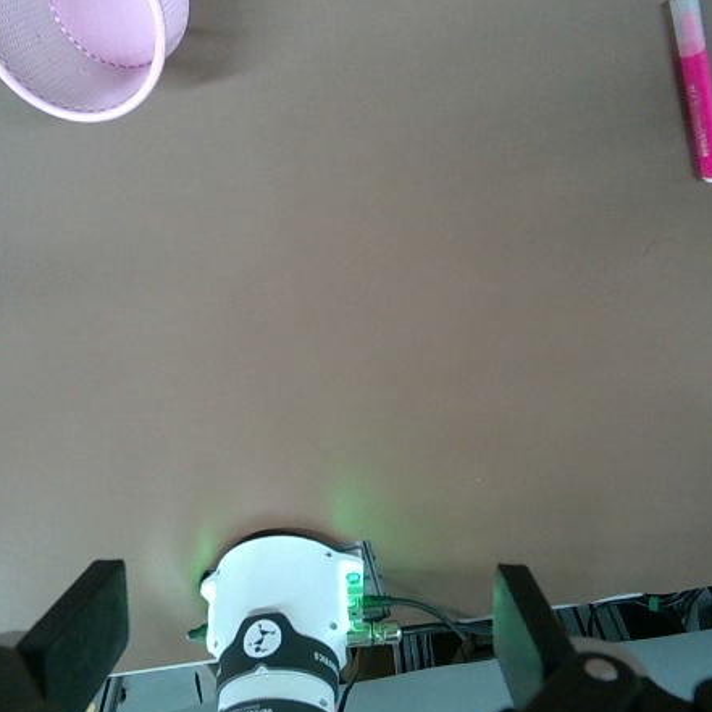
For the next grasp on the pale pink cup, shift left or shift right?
Left
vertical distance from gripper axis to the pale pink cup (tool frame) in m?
Up by 0.235 m
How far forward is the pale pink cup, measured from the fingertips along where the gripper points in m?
0.231 m
